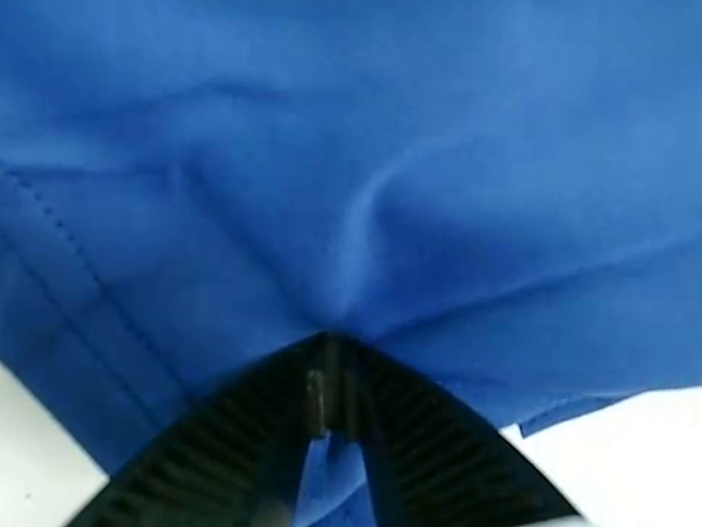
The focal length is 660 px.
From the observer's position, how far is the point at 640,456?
0.130 meters

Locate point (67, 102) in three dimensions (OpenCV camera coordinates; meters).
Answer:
(-0.047, -0.027, 0.111)

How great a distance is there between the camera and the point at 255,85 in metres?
0.113

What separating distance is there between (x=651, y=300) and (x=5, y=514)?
13.7 cm

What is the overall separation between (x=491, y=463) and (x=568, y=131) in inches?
2.51

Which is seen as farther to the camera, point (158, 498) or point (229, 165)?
point (229, 165)

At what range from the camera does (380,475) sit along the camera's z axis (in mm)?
95

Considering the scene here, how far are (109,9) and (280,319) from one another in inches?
2.40

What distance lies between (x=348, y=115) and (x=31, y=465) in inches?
3.48

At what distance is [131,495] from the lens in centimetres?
8.8

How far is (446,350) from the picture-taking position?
13.4 cm

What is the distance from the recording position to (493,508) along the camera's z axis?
0.277 feet

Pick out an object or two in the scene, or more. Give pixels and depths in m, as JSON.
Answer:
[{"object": "blue shirt", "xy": [386, 123], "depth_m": 0.117}]

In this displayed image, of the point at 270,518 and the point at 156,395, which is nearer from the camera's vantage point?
the point at 270,518

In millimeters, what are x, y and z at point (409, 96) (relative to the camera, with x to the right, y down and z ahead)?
(10, -29, 116)

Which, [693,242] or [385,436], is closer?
[385,436]

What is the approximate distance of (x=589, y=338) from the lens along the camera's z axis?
0.135 meters

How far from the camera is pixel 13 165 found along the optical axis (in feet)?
0.371
